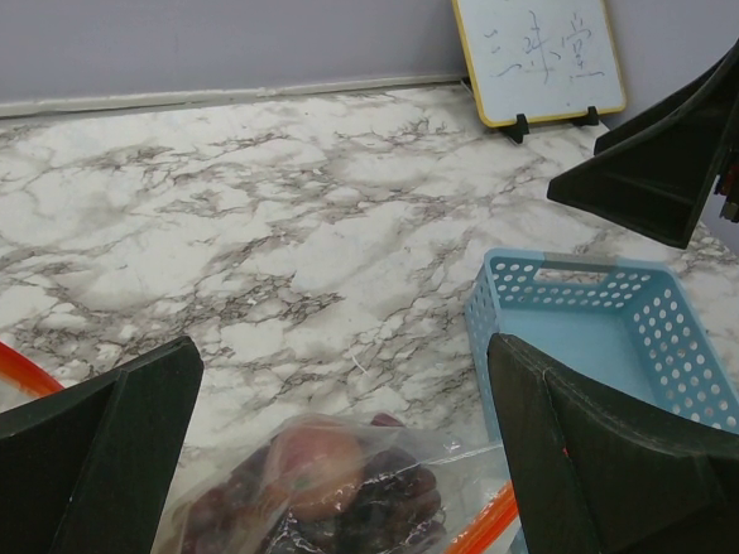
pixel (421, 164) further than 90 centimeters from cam No.
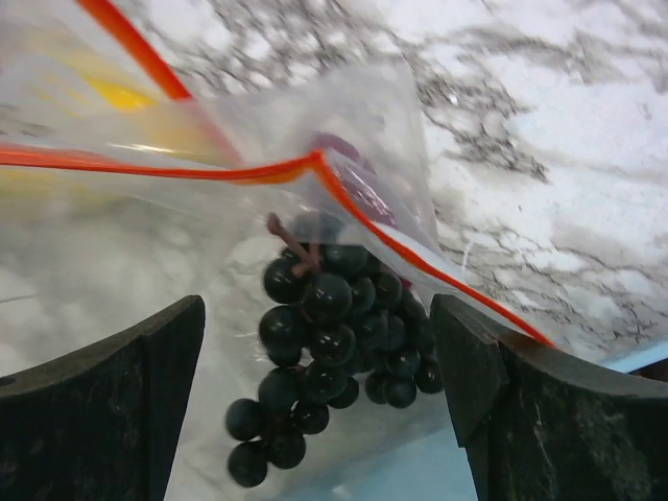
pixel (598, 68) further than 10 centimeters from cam Yes.
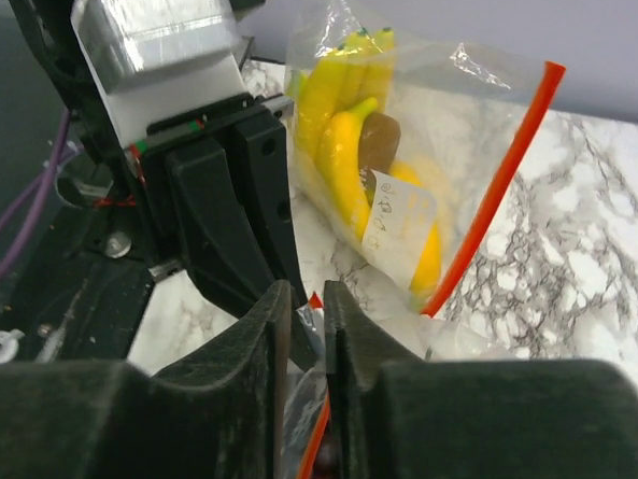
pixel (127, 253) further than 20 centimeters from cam Yes.
